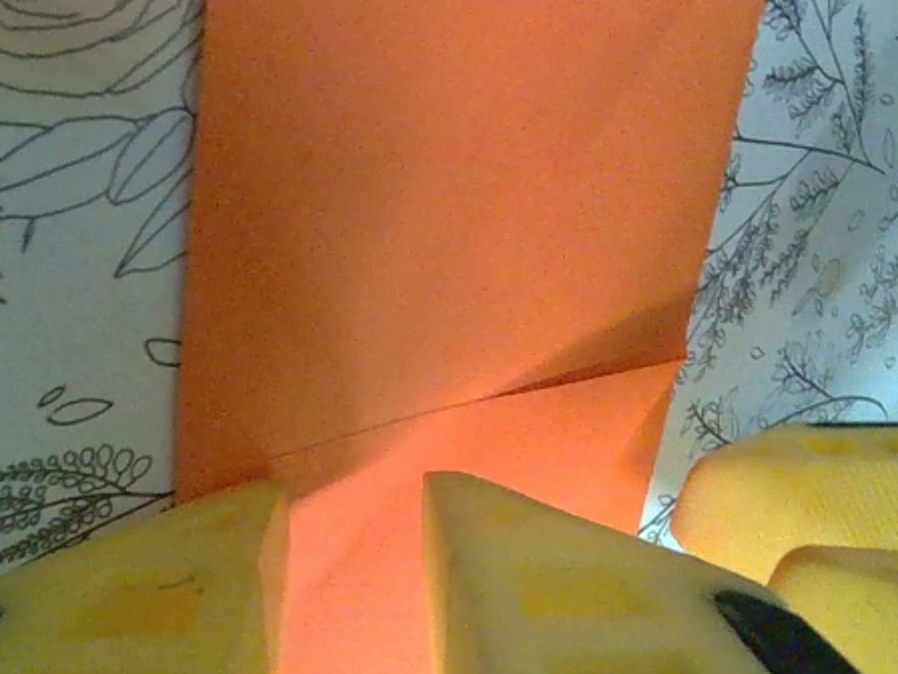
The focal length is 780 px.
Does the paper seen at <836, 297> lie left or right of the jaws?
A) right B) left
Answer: A
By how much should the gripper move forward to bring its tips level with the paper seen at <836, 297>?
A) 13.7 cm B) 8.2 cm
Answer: B
